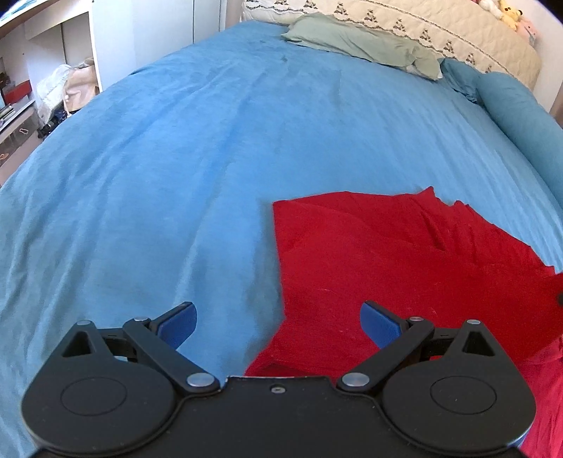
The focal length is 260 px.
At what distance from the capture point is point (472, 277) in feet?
0.75

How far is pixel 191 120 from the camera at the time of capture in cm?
33.4

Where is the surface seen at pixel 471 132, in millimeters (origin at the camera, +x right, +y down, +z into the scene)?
(524, -302, 517)

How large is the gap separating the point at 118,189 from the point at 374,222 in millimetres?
274

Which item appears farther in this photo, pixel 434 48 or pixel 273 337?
pixel 434 48

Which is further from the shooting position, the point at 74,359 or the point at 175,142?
the point at 175,142

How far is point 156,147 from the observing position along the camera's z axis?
0.29 m

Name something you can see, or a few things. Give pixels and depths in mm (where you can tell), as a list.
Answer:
- blue bedspread [211,158]: 287 mm
- red knit garment [386,260]: 227 mm
- green cloth [362,46]: 744 mm
- quilted headboard [404,25]

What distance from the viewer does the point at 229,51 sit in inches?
22.13

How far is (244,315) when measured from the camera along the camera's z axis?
18.5 cm

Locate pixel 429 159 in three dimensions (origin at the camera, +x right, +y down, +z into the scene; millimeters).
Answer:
(254, -142, 370)

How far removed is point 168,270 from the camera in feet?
0.65

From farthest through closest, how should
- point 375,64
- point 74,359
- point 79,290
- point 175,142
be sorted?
point 375,64 > point 175,142 > point 79,290 > point 74,359

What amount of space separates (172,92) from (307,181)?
31.5cm

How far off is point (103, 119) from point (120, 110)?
0.113 feet

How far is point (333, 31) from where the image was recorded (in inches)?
29.16

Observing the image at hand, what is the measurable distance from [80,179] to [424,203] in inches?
16.73

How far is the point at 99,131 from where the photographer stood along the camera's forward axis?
0.29m
